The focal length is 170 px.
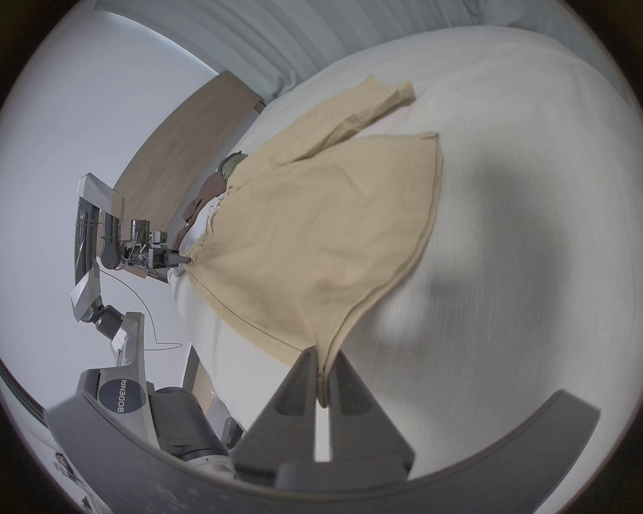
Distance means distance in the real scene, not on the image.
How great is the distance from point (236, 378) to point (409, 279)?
21.3 centimetres

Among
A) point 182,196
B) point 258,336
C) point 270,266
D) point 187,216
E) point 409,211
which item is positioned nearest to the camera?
point 409,211

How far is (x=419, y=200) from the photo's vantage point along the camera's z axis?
10.9cm

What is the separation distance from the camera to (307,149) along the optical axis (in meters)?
0.223

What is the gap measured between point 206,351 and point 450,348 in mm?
323

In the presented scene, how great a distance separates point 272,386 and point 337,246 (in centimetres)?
14.3

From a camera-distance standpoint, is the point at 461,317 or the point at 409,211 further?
the point at 409,211

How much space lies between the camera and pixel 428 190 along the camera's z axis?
0.110 meters

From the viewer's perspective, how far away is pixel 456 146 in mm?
110

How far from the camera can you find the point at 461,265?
8.8cm

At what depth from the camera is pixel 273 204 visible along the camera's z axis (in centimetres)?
21.8

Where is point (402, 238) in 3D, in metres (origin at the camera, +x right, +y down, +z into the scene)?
(0.053, -0.013, 0.107)

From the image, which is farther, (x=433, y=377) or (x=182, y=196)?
(x=182, y=196)

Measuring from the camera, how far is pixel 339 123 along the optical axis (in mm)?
192

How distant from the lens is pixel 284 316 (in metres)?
0.135

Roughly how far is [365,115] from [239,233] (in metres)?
0.242

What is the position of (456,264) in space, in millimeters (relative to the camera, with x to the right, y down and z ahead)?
(84, 4, 91)

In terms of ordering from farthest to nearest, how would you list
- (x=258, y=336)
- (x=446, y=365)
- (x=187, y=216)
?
(x=187, y=216) > (x=258, y=336) > (x=446, y=365)

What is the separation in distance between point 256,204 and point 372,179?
17.8 cm

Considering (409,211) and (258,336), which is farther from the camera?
(258,336)

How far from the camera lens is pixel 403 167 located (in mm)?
121

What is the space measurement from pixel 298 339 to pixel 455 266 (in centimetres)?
11.6

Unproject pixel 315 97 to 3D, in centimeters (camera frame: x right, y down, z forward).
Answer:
(-1.6, -49.7, 42.2)
